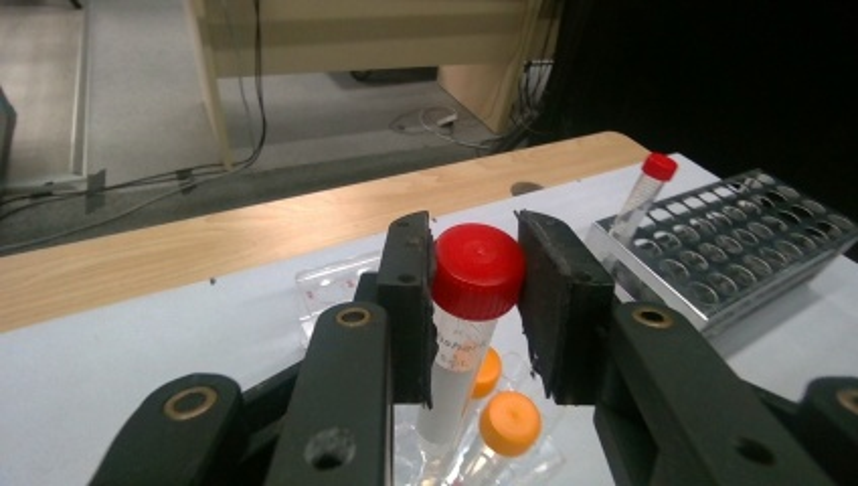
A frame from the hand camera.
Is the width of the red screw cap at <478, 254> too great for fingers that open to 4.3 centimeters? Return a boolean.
false

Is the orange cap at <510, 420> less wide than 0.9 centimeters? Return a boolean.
false

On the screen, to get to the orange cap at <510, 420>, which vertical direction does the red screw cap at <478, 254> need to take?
down

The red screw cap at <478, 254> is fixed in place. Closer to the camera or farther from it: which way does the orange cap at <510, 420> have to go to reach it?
closer

